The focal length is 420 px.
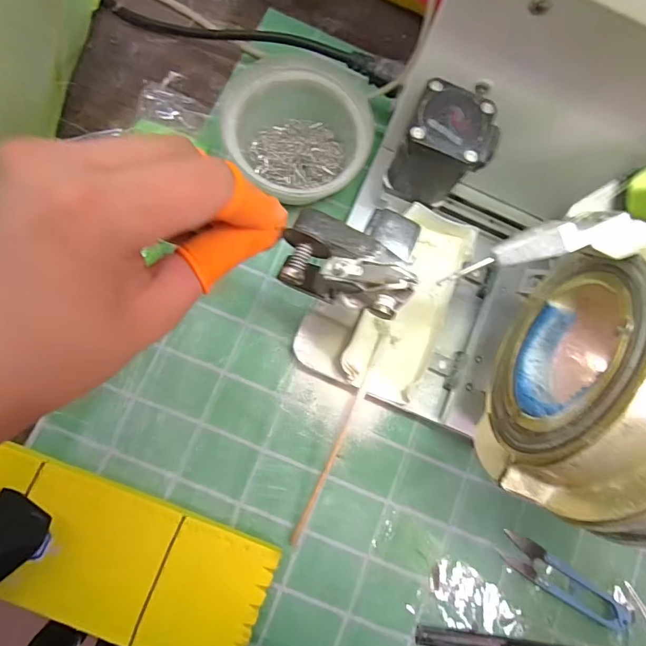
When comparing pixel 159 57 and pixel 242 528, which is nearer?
pixel 242 528

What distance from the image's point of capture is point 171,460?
0.28 m

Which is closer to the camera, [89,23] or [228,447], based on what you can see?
[228,447]

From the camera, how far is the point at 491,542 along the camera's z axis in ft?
0.99

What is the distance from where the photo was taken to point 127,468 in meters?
0.28

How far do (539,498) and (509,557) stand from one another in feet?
0.56

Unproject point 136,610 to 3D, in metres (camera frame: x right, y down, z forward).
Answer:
(-0.114, 0.177, 0.256)

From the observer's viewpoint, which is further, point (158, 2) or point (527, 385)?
point (158, 2)

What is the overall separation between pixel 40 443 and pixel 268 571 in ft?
0.56

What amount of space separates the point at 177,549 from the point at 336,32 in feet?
1.35

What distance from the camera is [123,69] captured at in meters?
0.33

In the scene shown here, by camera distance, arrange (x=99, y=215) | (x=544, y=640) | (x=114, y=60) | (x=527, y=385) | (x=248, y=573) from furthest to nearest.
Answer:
(x=114, y=60) → (x=544, y=640) → (x=248, y=573) → (x=527, y=385) → (x=99, y=215)

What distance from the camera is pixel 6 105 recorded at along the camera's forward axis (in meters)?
0.26

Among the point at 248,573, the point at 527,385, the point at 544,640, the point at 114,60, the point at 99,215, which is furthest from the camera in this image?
the point at 114,60

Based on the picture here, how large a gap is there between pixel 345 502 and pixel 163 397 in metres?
0.15

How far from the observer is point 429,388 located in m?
0.29

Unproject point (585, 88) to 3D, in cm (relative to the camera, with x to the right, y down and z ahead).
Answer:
(13.7, -12.2, 21.8)

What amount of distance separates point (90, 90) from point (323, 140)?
183 mm

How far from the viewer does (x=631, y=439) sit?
12.9 centimetres

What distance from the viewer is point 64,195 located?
120 millimetres

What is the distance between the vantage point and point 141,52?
329 mm

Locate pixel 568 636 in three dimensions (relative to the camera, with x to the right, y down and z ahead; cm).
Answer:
(17.5, 22.3, 29.7)
